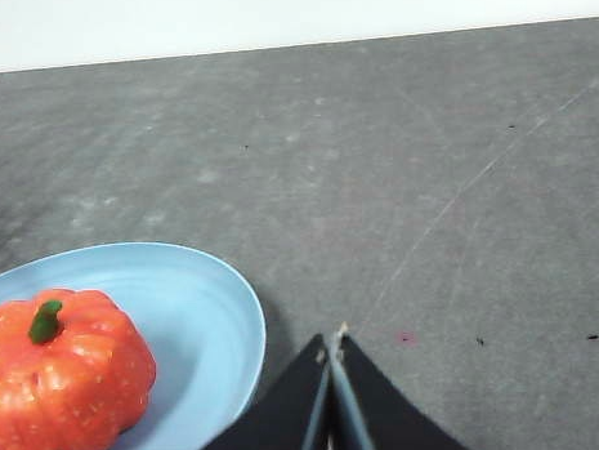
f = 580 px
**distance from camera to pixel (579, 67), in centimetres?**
About 54.9 cm from the camera.

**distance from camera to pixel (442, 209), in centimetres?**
About 38.2 cm from the camera.

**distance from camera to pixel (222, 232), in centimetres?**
About 39.7 cm from the camera.

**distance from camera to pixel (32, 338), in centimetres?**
About 24.1 cm from the camera.

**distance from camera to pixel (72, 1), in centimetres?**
About 75.3 cm from the camera.

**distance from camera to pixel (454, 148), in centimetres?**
About 45.0 cm from the camera.

